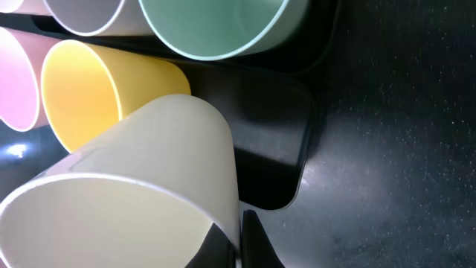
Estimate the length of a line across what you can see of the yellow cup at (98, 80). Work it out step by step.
Real span ≈ 7.8 cm
Edge pixels: (45, 107), (148, 56)
Apparent span = √((148 − 45)² + (107 − 56)²) = 115 px
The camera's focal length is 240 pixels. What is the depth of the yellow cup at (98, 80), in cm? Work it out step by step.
Distance from the camera = focal length × real span ÷ apparent span = 240 × 7.8 ÷ 115 = 16.3 cm
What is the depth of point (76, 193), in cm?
9.4
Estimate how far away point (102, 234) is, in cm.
9.9
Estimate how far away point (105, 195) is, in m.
0.10
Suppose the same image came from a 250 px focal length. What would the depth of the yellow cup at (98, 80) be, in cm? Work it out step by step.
Distance from the camera = focal length × real span ÷ apparent span = 250 × 7.8 ÷ 115 = 17.0 cm
